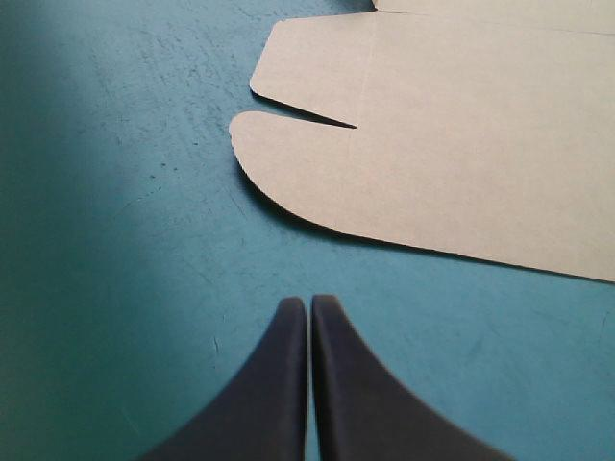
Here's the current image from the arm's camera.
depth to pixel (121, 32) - 18 inches
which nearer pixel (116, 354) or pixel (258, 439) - pixel (258, 439)
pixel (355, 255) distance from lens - 12 inches
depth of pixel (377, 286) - 11 inches
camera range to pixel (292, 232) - 12 inches
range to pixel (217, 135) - 15 inches
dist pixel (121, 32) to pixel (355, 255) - 13 inches
